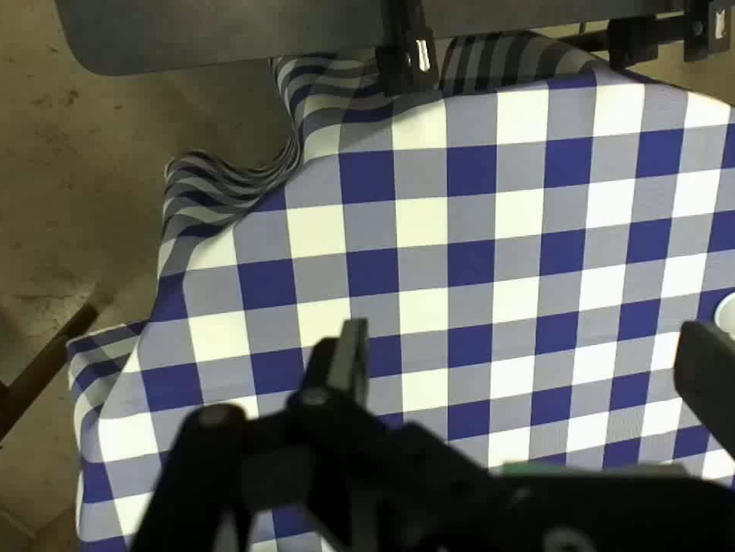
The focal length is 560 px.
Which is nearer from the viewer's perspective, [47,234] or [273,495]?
[273,495]

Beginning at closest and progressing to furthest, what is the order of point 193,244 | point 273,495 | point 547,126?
point 273,495
point 547,126
point 193,244

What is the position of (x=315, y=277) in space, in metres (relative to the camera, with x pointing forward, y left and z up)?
(0.482, 0.044, -0.002)

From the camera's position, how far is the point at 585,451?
1.905 feet

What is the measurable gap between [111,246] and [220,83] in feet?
1.51

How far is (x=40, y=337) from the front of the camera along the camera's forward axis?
1432mm

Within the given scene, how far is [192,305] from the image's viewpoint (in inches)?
18.81

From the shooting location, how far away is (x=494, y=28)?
0.43 metres

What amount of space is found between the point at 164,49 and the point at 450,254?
0.884 ft

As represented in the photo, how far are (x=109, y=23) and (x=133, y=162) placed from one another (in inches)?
38.41

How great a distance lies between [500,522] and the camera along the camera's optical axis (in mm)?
74

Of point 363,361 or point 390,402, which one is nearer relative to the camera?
point 363,361

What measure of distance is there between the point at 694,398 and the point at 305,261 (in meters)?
0.36

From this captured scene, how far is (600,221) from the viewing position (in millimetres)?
495

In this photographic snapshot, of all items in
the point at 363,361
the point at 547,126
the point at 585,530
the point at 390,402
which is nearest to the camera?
the point at 585,530

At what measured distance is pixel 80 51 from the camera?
40.5 cm

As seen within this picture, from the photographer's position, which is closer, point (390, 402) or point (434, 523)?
point (434, 523)

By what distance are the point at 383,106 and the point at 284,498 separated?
1.328ft

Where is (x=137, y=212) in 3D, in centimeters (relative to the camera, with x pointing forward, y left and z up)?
(135.1, 52.9, 14.6)

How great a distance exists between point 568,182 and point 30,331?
1378 millimetres

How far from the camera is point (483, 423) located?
1.813 feet

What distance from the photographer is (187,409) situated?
508 millimetres

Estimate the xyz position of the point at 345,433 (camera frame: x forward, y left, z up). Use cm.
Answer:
(10.4, 0.4, -2.9)
